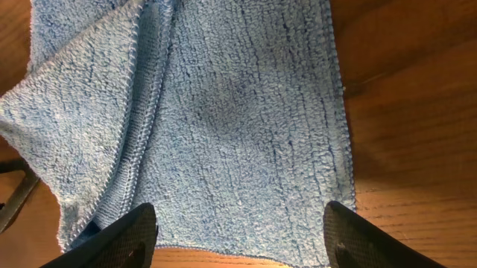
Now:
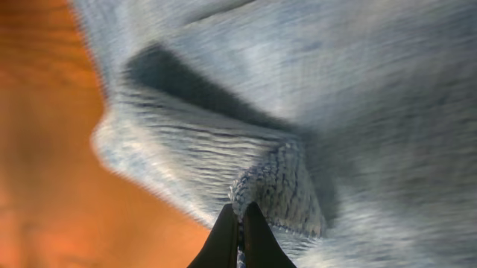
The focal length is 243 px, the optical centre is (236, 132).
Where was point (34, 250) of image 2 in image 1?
out of view
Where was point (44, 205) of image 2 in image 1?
out of view
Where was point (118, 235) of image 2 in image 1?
out of view
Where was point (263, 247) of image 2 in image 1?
on the gripper
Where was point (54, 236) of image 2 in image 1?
out of view
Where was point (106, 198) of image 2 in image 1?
out of view
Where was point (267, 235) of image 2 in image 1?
on the gripper
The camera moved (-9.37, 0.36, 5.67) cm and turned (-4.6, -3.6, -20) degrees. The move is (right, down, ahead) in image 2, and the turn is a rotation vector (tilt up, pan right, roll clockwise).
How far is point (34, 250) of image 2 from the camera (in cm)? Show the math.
In image 1: out of view, so can't triangulate
Estimated depth: about 36.6 cm
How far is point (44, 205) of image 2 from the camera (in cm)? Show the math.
In image 1: out of view, so can't triangulate
Estimated depth: about 31.0 cm
